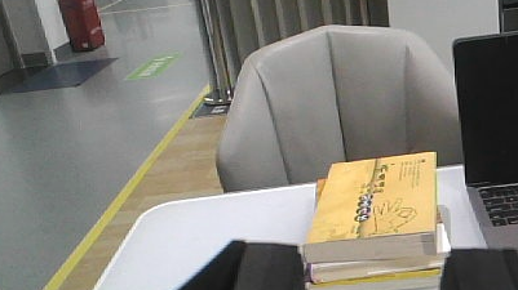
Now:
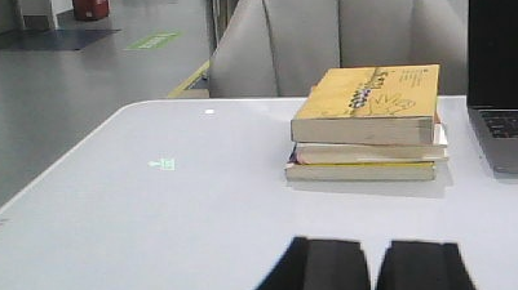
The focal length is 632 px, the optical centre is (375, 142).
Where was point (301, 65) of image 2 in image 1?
[304, 136]
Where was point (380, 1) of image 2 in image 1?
[372, 64]
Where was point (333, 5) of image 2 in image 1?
[328, 71]
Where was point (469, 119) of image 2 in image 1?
[469, 199]
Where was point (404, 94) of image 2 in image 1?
[405, 199]
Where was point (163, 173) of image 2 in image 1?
out of view
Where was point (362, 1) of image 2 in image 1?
[355, 65]
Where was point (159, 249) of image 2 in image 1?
out of view
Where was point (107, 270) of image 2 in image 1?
out of view
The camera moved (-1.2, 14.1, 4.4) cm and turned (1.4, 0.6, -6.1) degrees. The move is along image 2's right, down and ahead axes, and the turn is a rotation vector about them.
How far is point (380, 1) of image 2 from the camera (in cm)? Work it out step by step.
In image 1: (372, 64)
Lens distortion: small
With the camera's turn undone = (372, 64) rotated by (-1.4, -0.6, 6.1) degrees = (373, 79)
Disparity in y = 79 - 1 = 78 px
Pixels from centre = 79 - 142 = -63 px
Depth = (focal length * move down - pixels from centre * move ahead) / disparity = (632 * 14.1 - (-63) * 4.4) / 78 = (8911.2 - (-277.2)) / 78 = 9188.4 / 78 = 117.8 cm
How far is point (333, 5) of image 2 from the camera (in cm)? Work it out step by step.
In image 1: (328, 71)
Lens distortion: small
With the camera's turn undone = (328, 71) rotated by (-1.4, -0.6, 6.1) degrees = (328, 82)
Disparity in y = 82 - 5 = 77 px
Pixels from centre = 82 - 142 = -60 px
Depth = (focal length * move down - pixels from centre * move ahead) / disparity = (632 * 14.1 - (-60) * 4.4) / 77 = (8911.2 - (-264)) / 77 = 9175.2 / 77 = 119.2 cm
